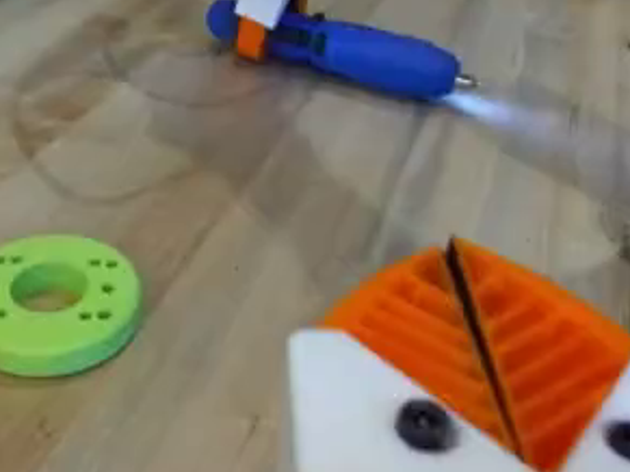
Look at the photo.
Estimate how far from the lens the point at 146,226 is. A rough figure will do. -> Roughly 46 cm
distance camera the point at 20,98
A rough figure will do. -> Roughly 56 cm
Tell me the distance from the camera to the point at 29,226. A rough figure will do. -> Roughly 45 cm
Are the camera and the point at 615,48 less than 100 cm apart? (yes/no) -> Yes
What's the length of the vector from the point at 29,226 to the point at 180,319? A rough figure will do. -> Roughly 12 cm
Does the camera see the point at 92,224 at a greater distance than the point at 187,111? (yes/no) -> No
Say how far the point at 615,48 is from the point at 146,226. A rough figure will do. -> Roughly 51 cm
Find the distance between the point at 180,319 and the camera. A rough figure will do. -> Roughly 40 cm
